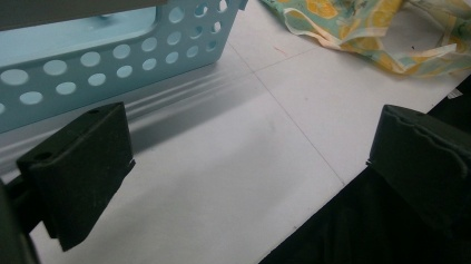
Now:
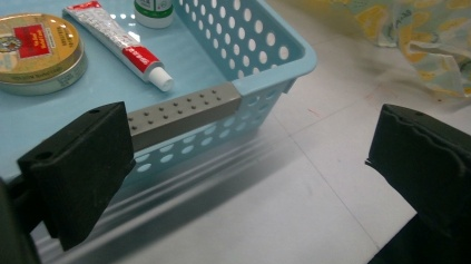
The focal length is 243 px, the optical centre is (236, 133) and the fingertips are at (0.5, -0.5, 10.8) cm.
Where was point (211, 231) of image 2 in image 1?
[155, 166]
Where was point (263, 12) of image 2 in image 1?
out of view
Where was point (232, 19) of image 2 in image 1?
out of view
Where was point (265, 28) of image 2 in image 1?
out of view
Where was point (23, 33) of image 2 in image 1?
out of view
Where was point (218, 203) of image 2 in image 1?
[166, 137]
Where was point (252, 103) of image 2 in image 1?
[199, 13]
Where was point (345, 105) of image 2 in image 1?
[315, 45]
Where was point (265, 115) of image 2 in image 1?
[222, 42]
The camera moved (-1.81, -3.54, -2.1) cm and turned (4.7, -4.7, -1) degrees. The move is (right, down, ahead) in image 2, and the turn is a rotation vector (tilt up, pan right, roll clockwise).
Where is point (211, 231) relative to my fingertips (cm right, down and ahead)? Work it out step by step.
Same point in image 1: (155, 166)
Lens distortion: small
Without the rotation = (155, 166) rotated by (-4.7, 4.7, 1) degrees = (175, 184)
Parallax in y = 184 - 231 = -47 px
Pixels from centre = 184 - 133 = 51 px
Depth = (focal length * move down - pixels from centre * move ahead) / parallax = (243 * (-3.54) - 51 * (-2.1)) / (-47) = (-860.22 - (-107.1)) / (-47) = -753.12 / (-47) = 16.0 cm
Right of the camera = (x - centre x) * depth / focal length = (211 - 236) * 16.0 / 243 = -1.6 cm
Down from the camera = (y - centre y) * depth / focal length = (231 - 133) * 16.0 / 243 = 6.5 cm
Offset = (right, down, depth) - fingertips = (-1.6, 6.5, 16.0) - (0.5, -0.5, 10.8) = (-2.1, 7.0, 5.2) cm
Between the fingers? no
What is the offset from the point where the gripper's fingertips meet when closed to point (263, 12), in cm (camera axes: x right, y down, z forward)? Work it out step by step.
Same point in image 1: out of view, so can't triangulate
Estimated depth ~ 17.0 cm
Right of the camera = (x - centre x) * depth / focal length = (263 - 236) * 17.0 / 243 = 1.9 cm
Down from the camera = (y - centre y) * depth / focal length = (12 - 133) * 17.0 / 243 = -8.5 cm
Offset = (right, down, depth) - fingertips = (1.9, -8.5, 17.0) - (0.5, -0.5, 10.8) = (1.4, -8.0, 6.2) cm
Between the fingers? no
